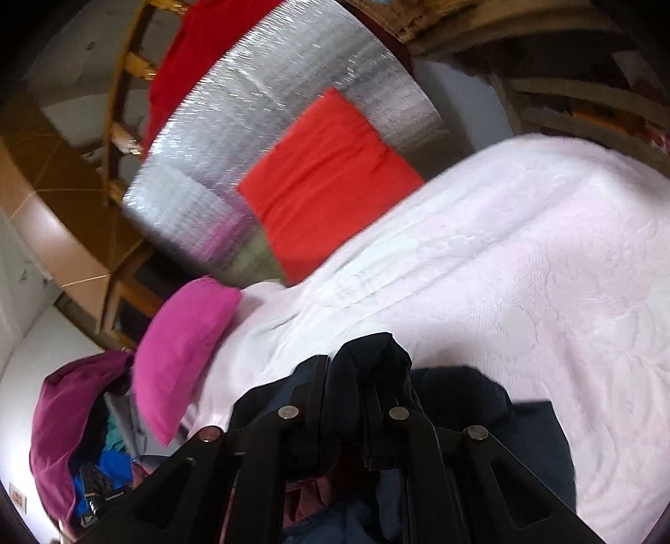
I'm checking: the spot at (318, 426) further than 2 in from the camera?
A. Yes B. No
A.
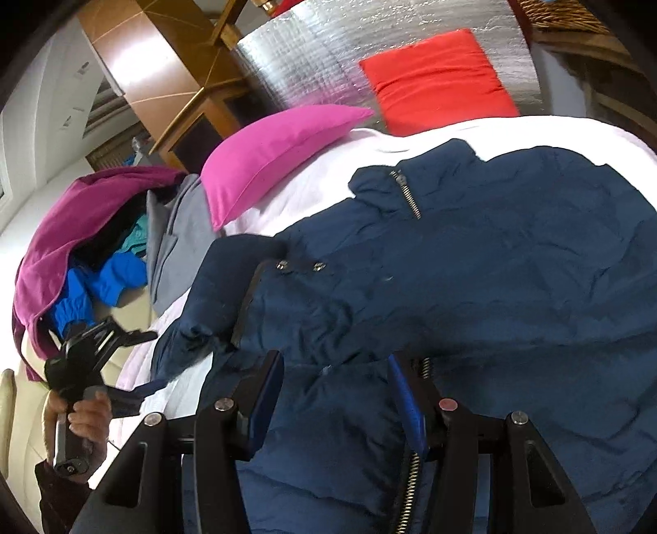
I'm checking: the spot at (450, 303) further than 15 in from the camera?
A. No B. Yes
A.
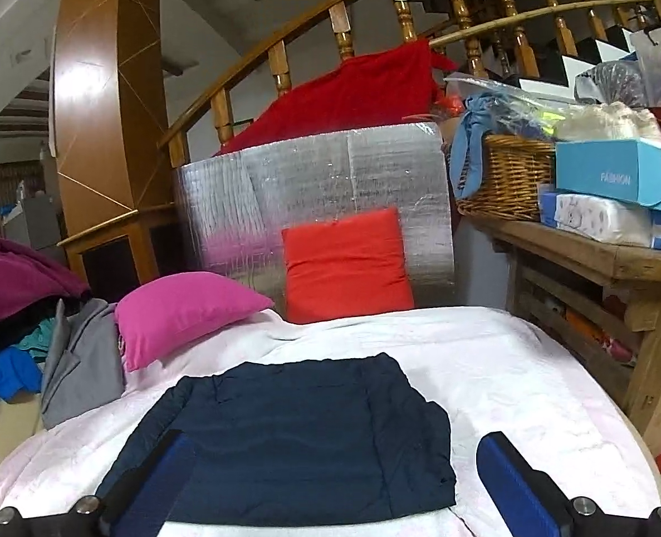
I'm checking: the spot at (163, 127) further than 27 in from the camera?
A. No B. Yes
B.
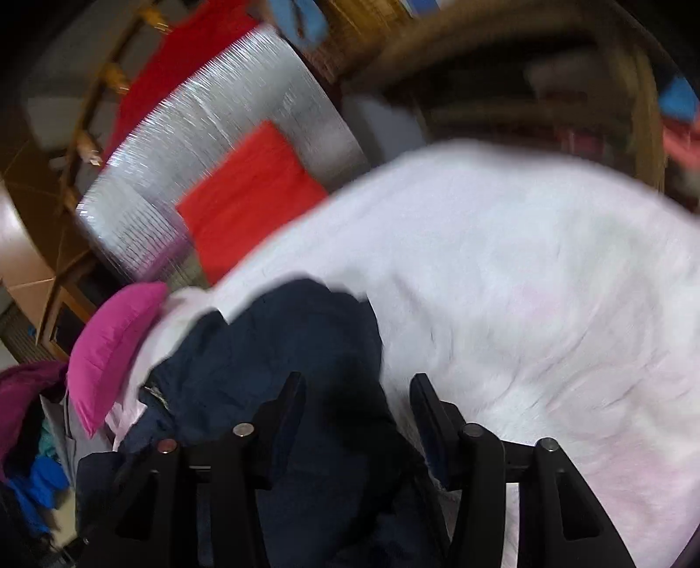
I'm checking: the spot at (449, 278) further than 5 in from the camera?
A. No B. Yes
B.
